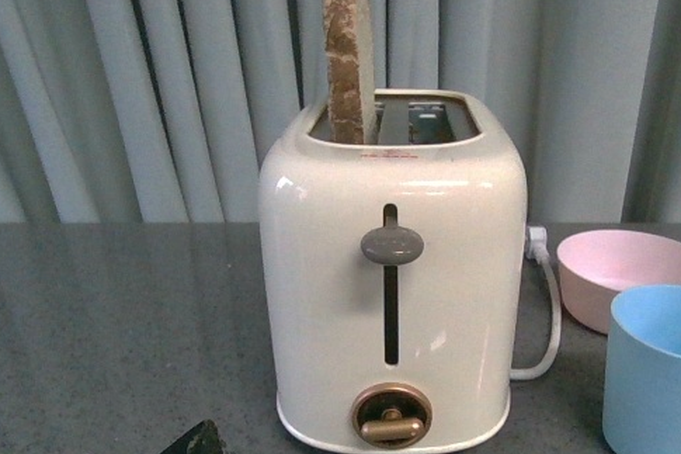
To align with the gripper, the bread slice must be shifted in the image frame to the right.
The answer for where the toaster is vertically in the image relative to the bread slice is down.
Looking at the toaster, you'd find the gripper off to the right in this shot.
